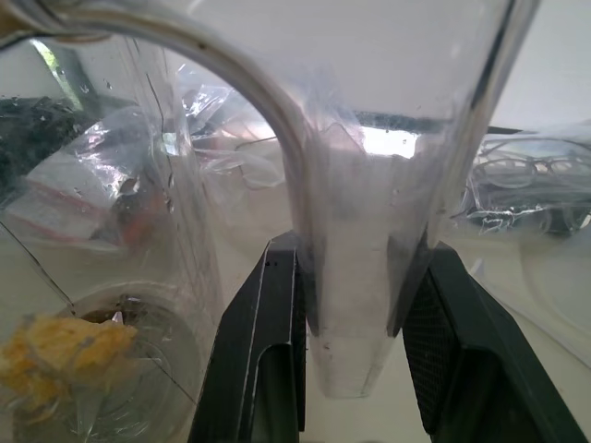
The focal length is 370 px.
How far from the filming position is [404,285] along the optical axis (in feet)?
0.244

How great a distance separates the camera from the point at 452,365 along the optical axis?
0.061 metres

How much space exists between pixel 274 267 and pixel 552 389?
50 millimetres

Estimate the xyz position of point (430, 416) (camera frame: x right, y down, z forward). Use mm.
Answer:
(26, 37, 69)

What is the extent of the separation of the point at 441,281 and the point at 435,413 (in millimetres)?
24

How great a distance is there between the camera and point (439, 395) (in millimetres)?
65

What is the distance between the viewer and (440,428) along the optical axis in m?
0.067

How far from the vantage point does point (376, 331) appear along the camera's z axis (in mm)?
82

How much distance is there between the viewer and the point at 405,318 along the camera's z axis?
0.077m

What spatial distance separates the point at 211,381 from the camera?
0.187 feet

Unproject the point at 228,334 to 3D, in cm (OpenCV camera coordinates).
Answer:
(-1.1, 1.9, 6.2)

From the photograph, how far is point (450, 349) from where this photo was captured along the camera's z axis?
0.061m

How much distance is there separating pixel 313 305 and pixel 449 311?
2.8 cm

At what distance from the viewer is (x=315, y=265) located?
3.02 inches

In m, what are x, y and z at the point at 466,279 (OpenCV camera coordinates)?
(0.033, 0.011, 0.068)
